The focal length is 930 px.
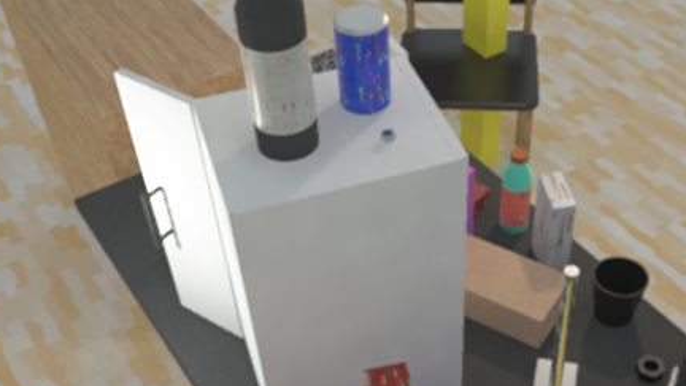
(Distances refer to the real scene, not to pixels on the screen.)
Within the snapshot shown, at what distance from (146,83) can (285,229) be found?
0.320 m

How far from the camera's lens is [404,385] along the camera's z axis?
107.8 cm

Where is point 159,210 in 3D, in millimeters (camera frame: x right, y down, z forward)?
(-280, 28, 1445)

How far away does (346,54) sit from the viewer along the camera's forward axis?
1.125 meters

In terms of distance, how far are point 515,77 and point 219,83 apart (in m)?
0.973

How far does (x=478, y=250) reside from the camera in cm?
155.4

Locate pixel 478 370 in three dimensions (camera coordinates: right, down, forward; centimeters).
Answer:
(21.5, 28.2, 144.1)

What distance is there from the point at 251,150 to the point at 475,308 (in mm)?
543

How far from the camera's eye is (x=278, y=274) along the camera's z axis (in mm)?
1133

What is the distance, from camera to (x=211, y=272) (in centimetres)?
145.8

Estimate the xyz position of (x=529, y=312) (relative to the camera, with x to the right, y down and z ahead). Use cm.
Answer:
(29.5, 18.8, 144.0)

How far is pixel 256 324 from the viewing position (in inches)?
46.57

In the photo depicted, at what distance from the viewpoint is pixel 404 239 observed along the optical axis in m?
1.158

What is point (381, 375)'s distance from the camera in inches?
42.96

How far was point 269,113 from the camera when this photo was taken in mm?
1078
